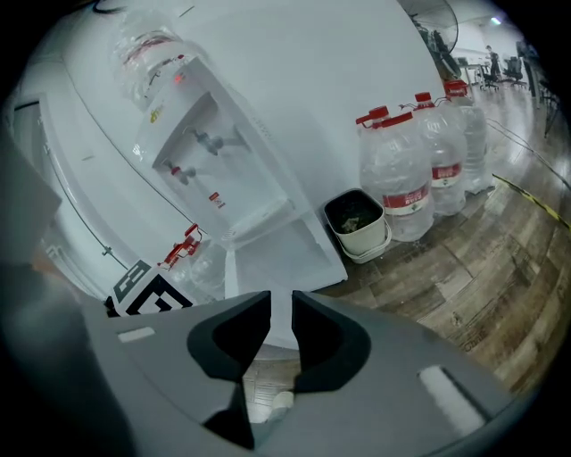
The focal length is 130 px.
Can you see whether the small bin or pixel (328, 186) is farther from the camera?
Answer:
Pixel (328, 186).
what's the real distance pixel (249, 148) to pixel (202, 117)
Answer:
~4.9 inches.
